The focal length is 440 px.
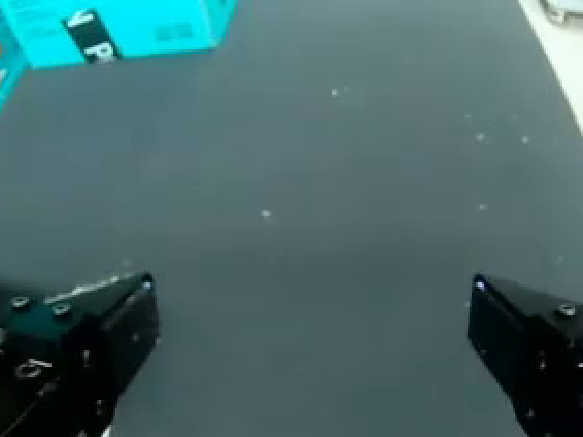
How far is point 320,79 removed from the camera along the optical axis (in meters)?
0.42

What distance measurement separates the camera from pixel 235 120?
401 millimetres

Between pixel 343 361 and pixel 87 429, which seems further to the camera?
pixel 343 361

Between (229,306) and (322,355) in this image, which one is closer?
(322,355)

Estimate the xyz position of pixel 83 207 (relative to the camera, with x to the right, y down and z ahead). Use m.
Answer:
(-0.190, -0.003, 0.370)

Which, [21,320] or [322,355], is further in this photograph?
[322,355]

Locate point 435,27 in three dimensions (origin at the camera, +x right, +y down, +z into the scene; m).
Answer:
(0.165, -0.213, 0.443)

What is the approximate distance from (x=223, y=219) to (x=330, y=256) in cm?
9.1

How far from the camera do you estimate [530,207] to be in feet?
1.02

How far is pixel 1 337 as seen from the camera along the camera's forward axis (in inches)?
2.80

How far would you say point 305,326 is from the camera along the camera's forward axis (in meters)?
0.29

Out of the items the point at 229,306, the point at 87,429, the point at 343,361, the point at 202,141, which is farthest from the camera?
the point at 202,141

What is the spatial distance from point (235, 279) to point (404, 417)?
0.501ft

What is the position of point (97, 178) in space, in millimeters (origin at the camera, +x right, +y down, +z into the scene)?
(-184, -32, 386)

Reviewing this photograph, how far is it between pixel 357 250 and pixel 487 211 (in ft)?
0.35

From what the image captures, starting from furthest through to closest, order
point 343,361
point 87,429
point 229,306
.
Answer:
point 229,306 → point 343,361 → point 87,429

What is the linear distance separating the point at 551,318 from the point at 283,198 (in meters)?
0.28

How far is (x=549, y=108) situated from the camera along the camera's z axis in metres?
0.36

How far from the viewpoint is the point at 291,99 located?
408mm

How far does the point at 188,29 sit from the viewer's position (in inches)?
17.36

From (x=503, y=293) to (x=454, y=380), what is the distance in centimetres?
19.5

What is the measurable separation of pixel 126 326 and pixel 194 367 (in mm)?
212

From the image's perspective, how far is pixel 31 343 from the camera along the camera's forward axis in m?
0.07
